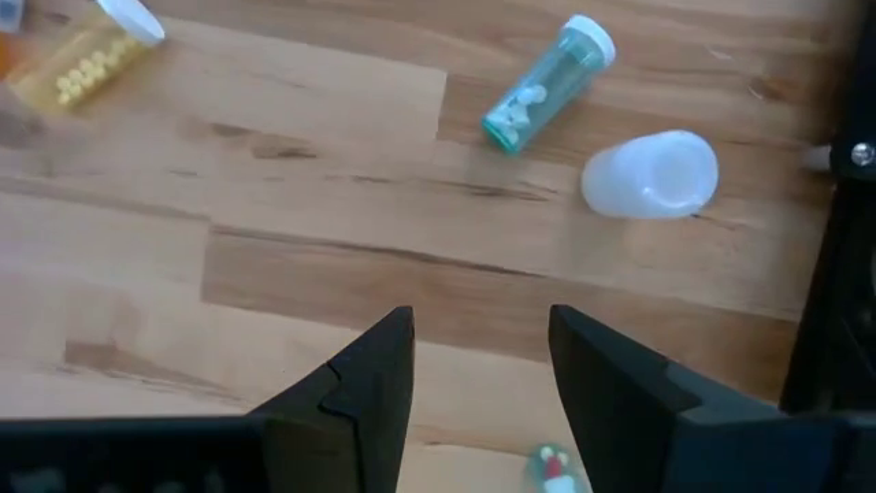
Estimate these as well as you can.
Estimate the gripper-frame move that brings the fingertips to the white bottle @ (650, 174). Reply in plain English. 6.2 centimeters to the right, 2.4 centimeters up and 6.3 centimeters forward, gripper frame.
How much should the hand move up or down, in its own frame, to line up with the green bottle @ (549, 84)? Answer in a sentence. Offset is 5.4 centimeters up.
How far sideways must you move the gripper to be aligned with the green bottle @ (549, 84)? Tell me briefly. 3.5 centimeters to the right.
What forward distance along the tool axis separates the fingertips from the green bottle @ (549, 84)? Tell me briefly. Approximately 11.9 centimeters.
